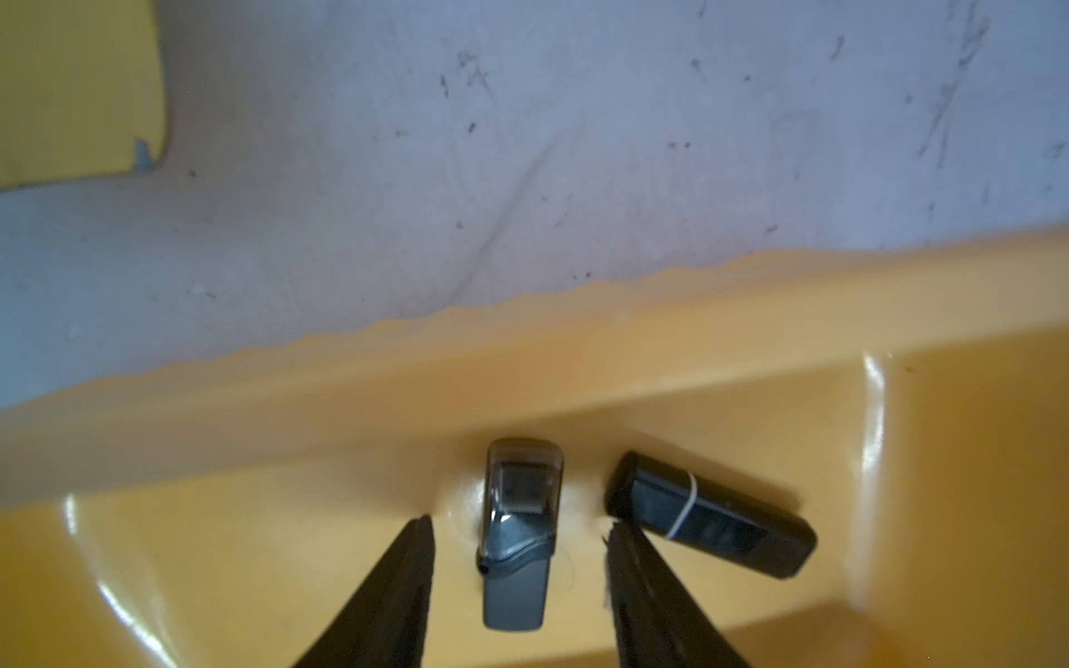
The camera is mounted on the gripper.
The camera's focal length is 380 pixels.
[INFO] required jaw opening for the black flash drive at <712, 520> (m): 0.017
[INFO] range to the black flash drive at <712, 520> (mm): 94
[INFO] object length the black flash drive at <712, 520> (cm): 5.6
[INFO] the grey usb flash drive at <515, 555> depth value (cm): 9.8
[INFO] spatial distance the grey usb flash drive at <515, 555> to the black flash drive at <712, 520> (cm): 5.1
